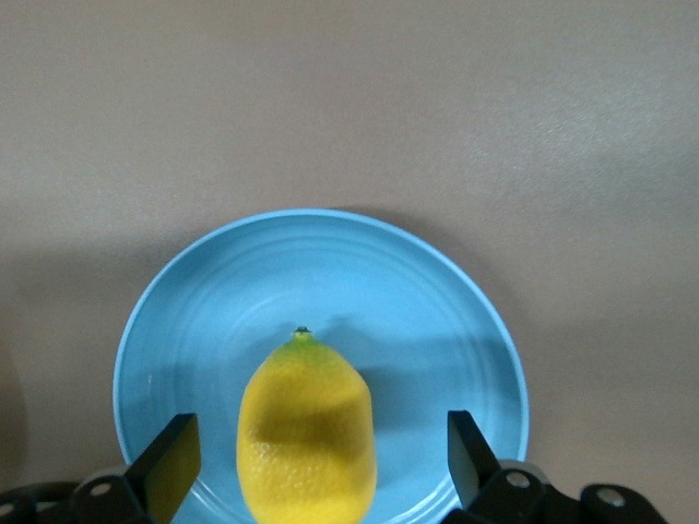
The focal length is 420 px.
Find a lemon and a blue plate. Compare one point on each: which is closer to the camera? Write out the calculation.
Lemon: at (307, 452), depth ~ 16.2 cm
Blue plate: at (377, 294), depth ~ 20.2 cm
Compare the depths: 16.2 < 20.2
Answer: lemon
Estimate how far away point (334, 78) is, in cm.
20.1
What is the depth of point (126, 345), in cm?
20.2
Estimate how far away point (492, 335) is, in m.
0.186
